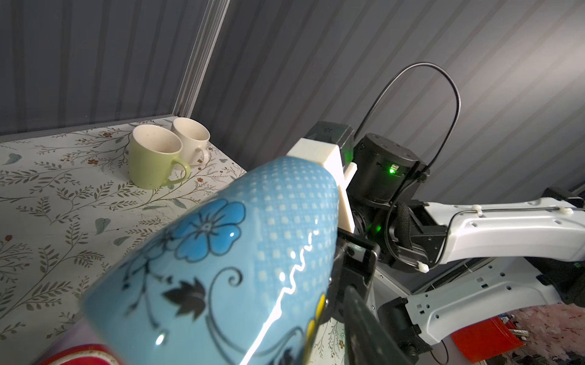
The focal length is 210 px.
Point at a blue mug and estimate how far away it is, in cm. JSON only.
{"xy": [216, 294], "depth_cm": 5.6}
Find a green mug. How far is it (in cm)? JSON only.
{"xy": [155, 161], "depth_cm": 37.9}
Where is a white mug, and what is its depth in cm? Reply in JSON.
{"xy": [189, 130], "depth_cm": 49.5}
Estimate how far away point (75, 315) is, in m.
0.250
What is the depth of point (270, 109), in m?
0.630
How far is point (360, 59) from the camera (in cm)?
52.1
